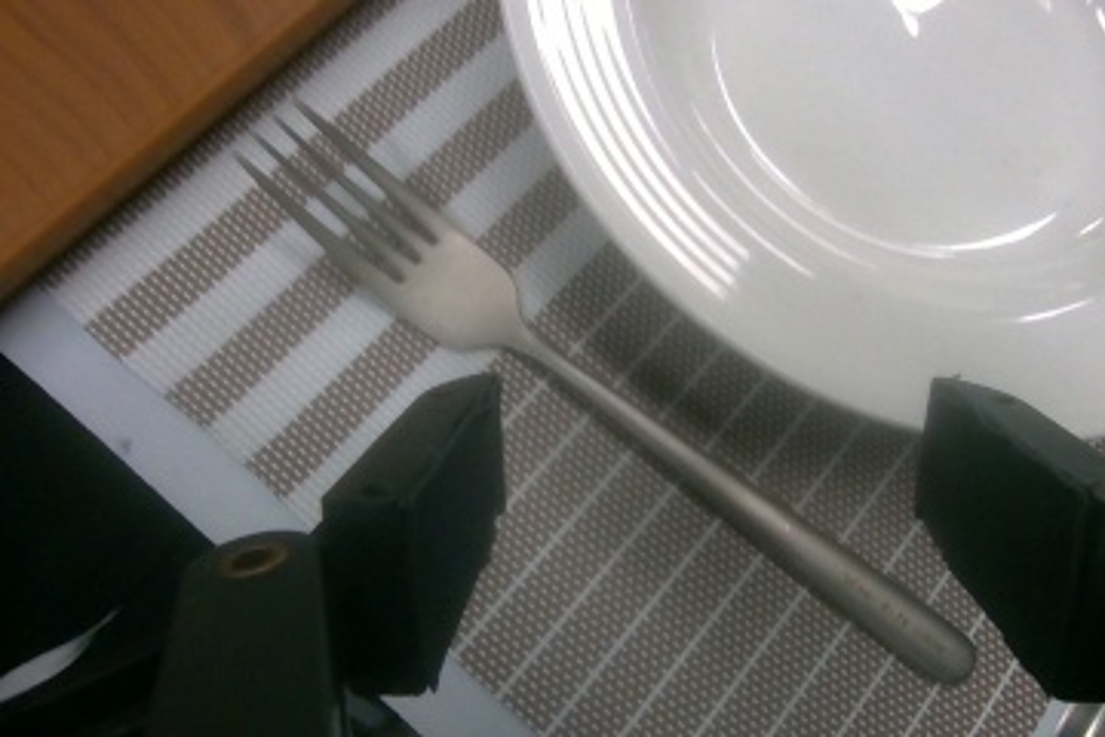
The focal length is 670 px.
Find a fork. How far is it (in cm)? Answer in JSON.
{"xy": [422, 268], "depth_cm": 15.2}
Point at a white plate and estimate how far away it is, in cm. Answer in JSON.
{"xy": [928, 188], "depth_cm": 17.3}
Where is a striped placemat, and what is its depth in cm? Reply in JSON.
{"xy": [639, 631], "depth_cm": 14.8}
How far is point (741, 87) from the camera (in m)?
0.164
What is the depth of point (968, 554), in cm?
8.7
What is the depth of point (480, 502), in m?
0.087
